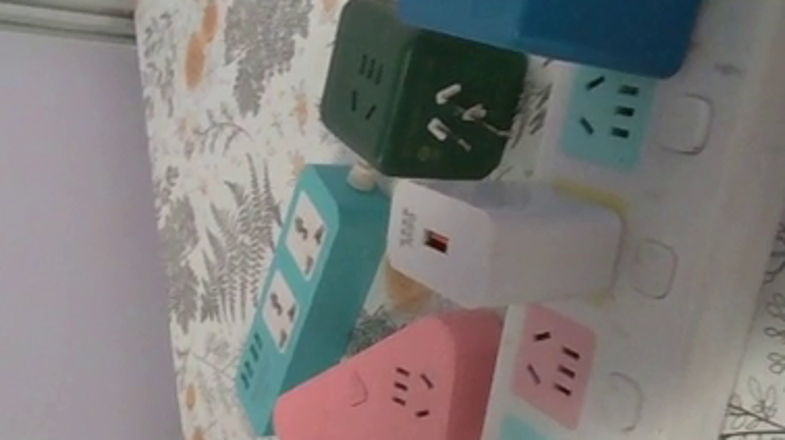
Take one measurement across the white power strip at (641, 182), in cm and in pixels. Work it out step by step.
Real size ~ 7.7 cm
Edges: (541, 155), (778, 220)
Apparent size = sqrt((778 - 541)**2 + (220 - 155)**2) = 246 px
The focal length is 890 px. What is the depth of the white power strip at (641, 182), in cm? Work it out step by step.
Distance = focal length * real size / apparent size = 890 * 7.7 / 246 = 27.9 cm
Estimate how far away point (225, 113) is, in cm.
61.1
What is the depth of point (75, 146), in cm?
78.8
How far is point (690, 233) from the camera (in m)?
0.245
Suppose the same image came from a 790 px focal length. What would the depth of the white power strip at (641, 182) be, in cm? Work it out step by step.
Distance = focal length * real size / apparent size = 790 * 7.7 / 246 = 24.7 cm
